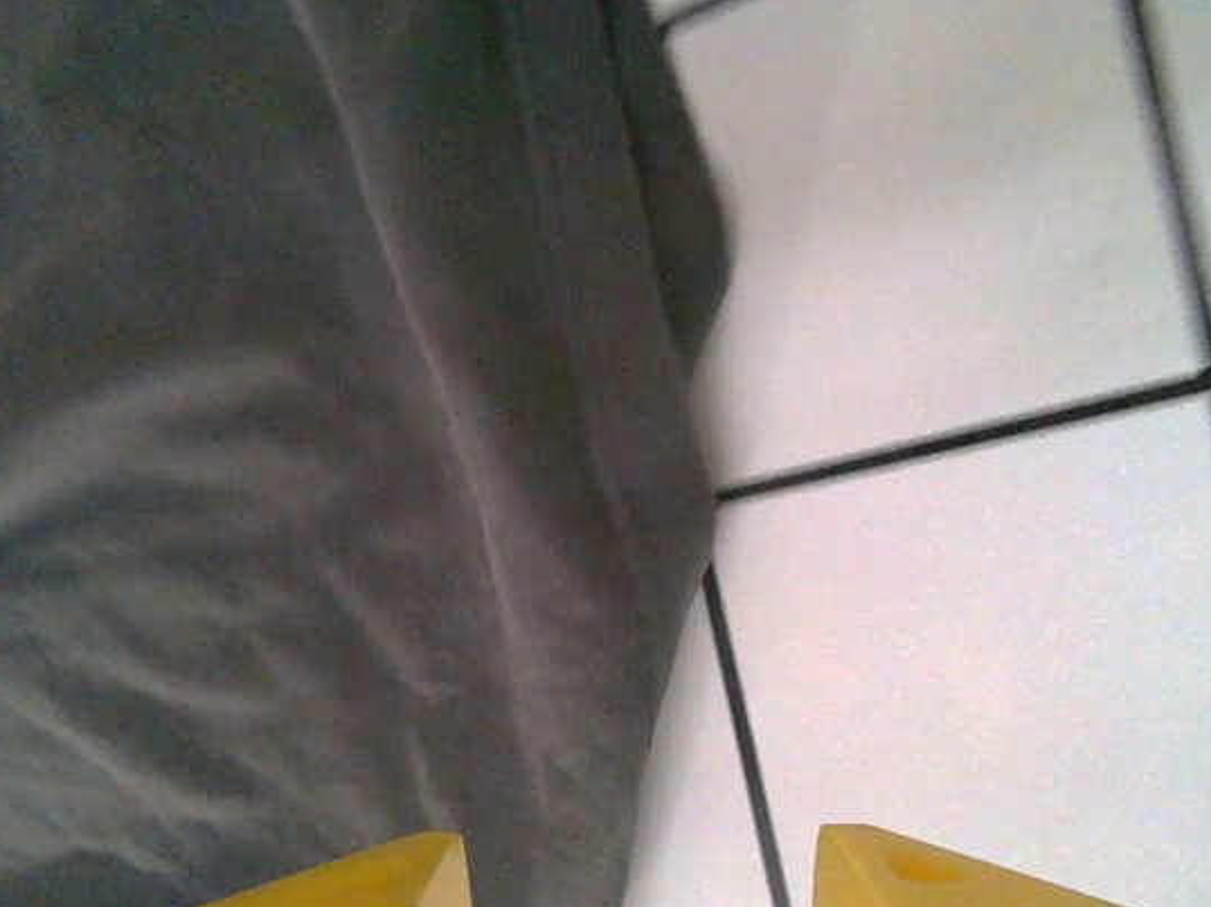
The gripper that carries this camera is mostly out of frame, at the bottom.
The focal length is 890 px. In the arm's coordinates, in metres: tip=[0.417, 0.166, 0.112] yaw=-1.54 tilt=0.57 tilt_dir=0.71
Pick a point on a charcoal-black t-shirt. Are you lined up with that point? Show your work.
Charcoal-black t-shirt: at (309, 496)
Where the gripper would land: (817, 696)
Error right in the image ≈ -0.128 m
Error up in the image ≈ 0.046 m
Image right, in the arm's axes = (cos(yaw), sin(yaw)) = (cos(-1.54), sin(-1.54)) = (0.031, -1.000)
Image up, in the arm's axes = (-sin(yaw), cos(yaw)) = (1.000, 0.031)
Move = error right × image right + error up × image up = -0.128 × (0.031, -1.000) + 0.046 × (1.000, 0.031) = (0.042, 0.129) m
Goal = tip + move = (0.417, 0.166) + (0.042, 0.129) = (0.459, 0.295) m
Distance to move = √(0.042² + 0.129²) = 0.136 m
Lined up (within 0.02 m)? 0.136 ≥ 0.02, so no
